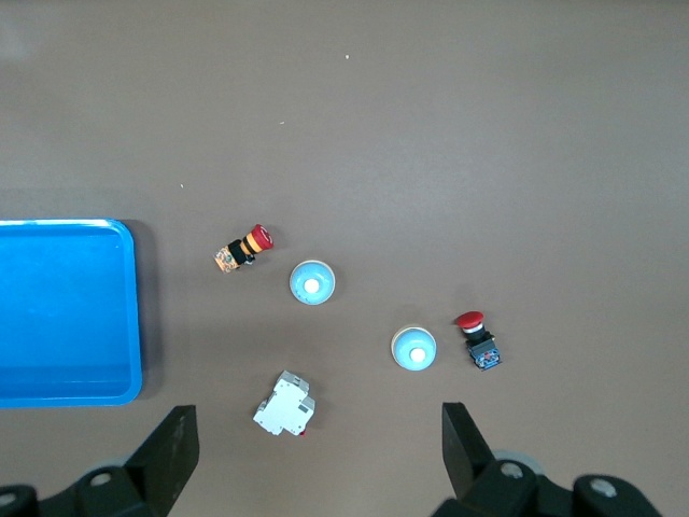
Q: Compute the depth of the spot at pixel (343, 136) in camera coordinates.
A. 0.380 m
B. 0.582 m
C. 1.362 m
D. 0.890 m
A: B. 0.582 m
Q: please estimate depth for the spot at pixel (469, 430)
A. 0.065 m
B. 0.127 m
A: B. 0.127 m
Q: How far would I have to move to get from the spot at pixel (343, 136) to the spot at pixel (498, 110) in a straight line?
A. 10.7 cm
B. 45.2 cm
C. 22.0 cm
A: C. 22.0 cm
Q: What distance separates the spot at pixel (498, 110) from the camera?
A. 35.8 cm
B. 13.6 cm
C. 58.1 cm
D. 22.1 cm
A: C. 58.1 cm
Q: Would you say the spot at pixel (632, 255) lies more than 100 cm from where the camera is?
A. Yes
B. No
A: B. No
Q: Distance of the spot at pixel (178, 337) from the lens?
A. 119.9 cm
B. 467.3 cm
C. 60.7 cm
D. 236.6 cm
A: C. 60.7 cm
